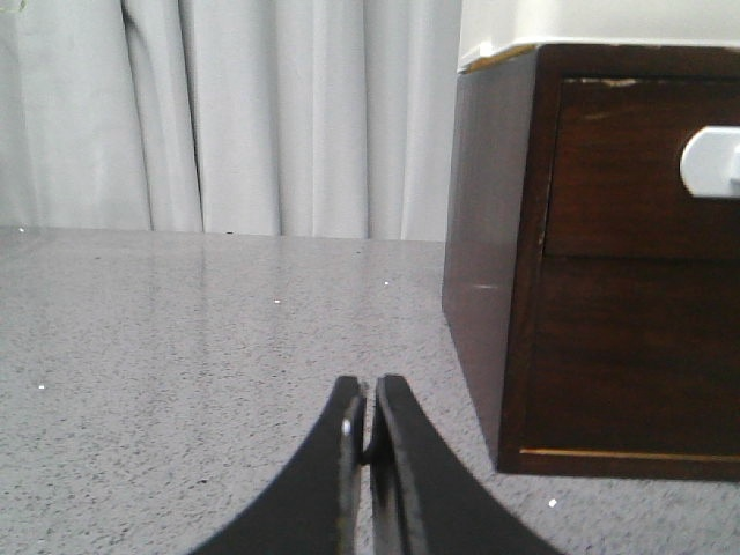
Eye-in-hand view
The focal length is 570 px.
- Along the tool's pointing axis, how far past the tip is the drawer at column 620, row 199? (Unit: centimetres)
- about 15.4 cm
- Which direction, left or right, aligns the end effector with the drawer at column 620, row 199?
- right
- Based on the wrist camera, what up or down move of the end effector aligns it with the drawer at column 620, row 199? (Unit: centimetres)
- up 0.4 cm
